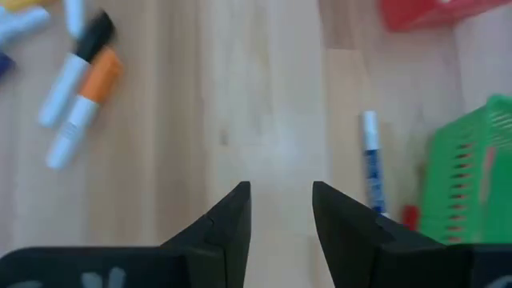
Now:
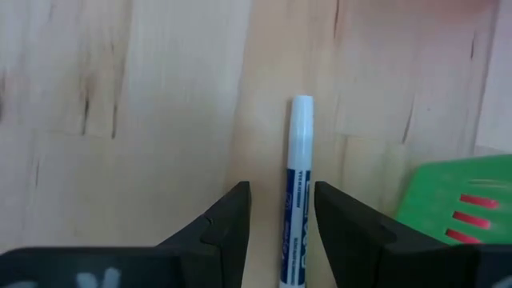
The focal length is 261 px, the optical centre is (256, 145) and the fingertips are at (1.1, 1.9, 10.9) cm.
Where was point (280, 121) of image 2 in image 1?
[355, 127]
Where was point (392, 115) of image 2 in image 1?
[411, 108]
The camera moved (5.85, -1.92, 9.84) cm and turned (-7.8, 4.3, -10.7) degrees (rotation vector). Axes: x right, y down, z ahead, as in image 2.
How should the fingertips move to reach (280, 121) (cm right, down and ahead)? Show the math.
Same point in image 1: (355, 127)
Lens distortion: small
Corrected for the turn = (355, 127) rotated by (7.8, -4.3, 10.7) degrees = (339, 109)
Parallax in x = 339 - 280 = 59 px
Pixels from centre = 339 - 256 = 83 px
Depth = (focal length * move right - pixels from centre * move ahead) / parallax = (261 * 5.85 - 83 * 9.84) / 59 = (1526.85 - 816.72) / 59 = 710.13 / 59 = 12.0 cm
Right of the camera = (x - centre x) * depth / focal length = (280 - 256) * 12.0 / 261 = 1.1 cm
Down from the camera = (y - centre y) * depth / focal length = (121 - 145) * 12.0 / 261 = -1.1 cm
From the fingertips = (right, down, depth) - fingertips = (1.1, -1.1, 12.0) - (1.1, 1.9, 10.9) = (0.0, -3.0, 1.1) cm
Between the fingers? no
